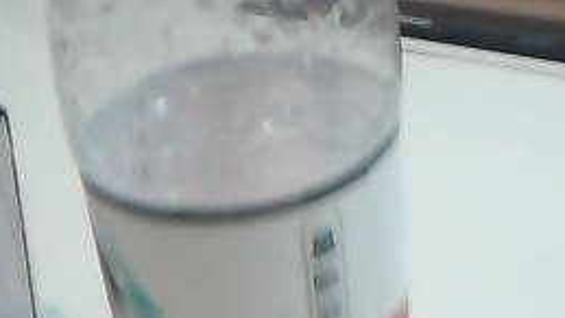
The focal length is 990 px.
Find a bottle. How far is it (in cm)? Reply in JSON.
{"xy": [223, 5], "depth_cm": 15.1}
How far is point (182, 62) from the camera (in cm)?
15.3
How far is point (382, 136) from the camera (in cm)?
17.3
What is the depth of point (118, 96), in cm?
15.8
